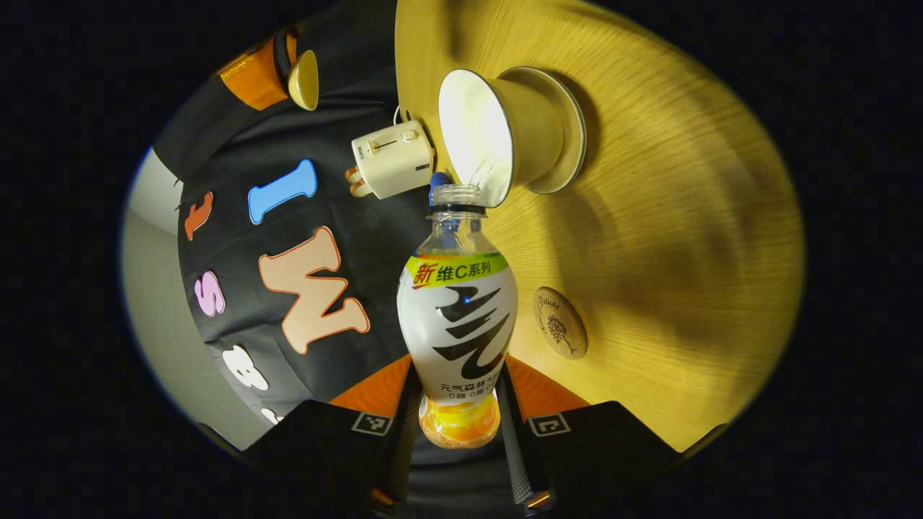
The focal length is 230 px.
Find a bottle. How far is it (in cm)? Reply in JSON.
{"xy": [456, 287], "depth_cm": 8.5}
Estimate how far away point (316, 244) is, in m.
0.641
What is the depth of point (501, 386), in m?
0.101
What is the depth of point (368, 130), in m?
0.662
